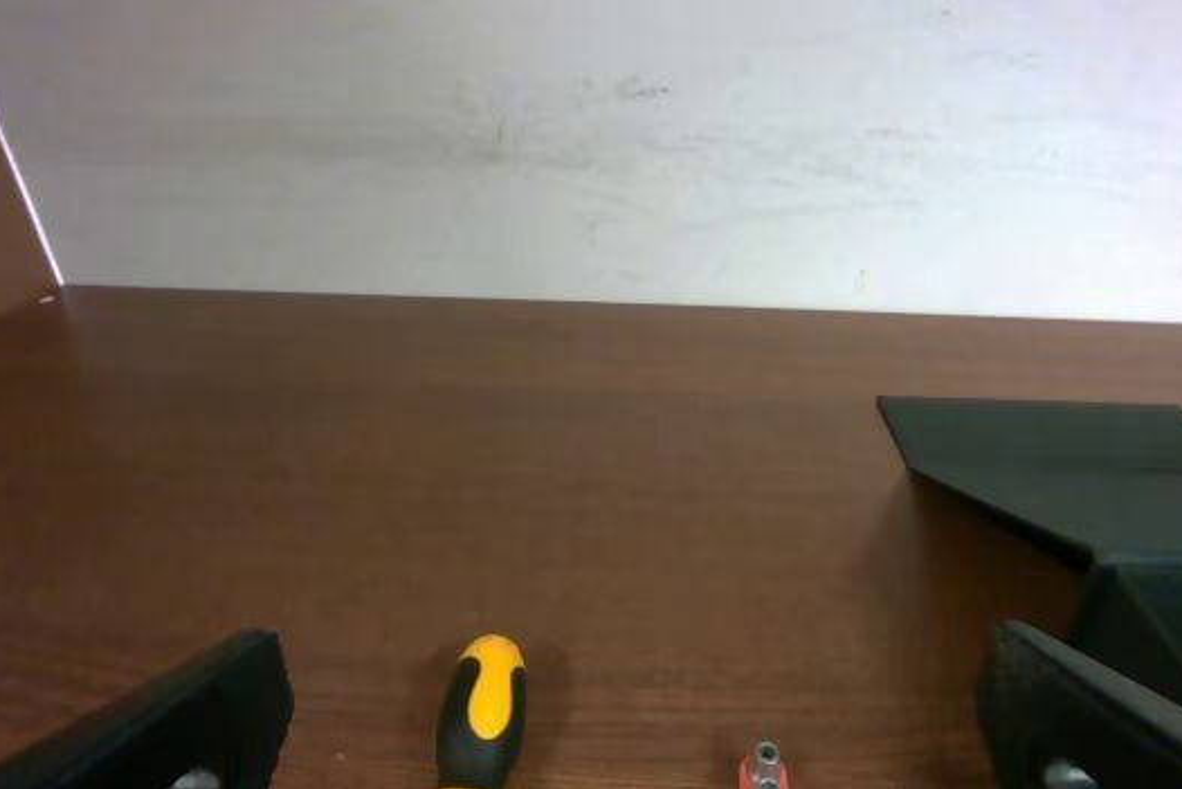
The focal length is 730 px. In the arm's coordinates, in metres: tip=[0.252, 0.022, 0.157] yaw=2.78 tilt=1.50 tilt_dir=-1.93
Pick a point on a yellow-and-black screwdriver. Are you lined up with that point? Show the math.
Yellow-and-black screwdriver: pixel (484, 709)
Going straight down, the gripper lands: below the picture
Error right in the picture ≈ -0.049 m
Error up in the picture ≈ 0.096 m
Picture right, in the arm's axes = (cos(yaw), sin(yaw)) = (cos(2.78), sin(2.78)) = (-0.935, 0.354)
Picture up, in the arm's axes = (-sin(yaw), cos(yaw)) = (-0.354, -0.935)
Move = error right · picture right + error up · picture up = -0.049 · (-0.935, 0.354) + 0.096 · (-0.354, -0.935) = (0.012, -0.107) m
Target = tip + move = (0.252, 0.022) + (0.012, -0.107) = (0.264, -0.085) m
Length of the move = √(0.012² + (-0.107)²) = 0.108 m
Lined up (within 0.02 m)? 0.108 ≥ 0.02, so no
